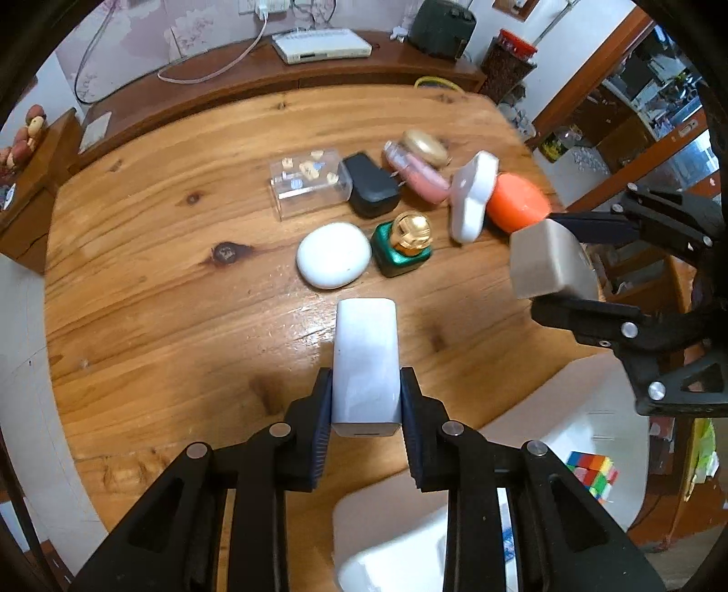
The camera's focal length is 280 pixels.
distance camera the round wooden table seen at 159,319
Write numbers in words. seventeen centimetres
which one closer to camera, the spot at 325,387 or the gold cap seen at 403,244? the spot at 325,387
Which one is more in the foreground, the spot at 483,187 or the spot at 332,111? the spot at 483,187
